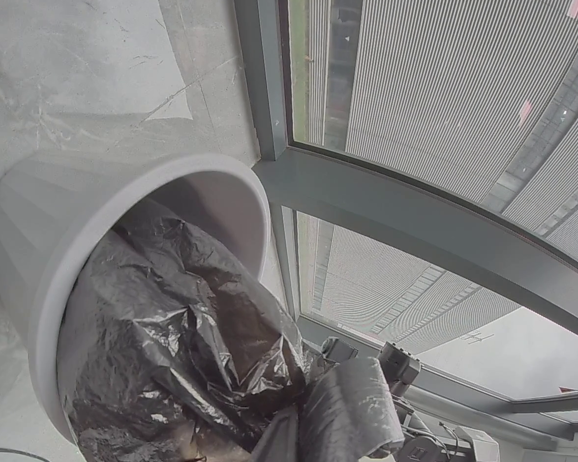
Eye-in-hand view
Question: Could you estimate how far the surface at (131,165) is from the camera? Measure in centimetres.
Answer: 33.6 cm.

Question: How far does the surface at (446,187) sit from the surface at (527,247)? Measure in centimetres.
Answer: 25.5 cm.

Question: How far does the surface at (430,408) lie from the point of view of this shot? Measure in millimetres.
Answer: 1628 mm.

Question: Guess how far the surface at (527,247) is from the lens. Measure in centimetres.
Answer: 47.6 cm.

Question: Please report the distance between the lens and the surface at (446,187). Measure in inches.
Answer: 22.1 in.

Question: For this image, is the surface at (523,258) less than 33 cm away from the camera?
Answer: No.

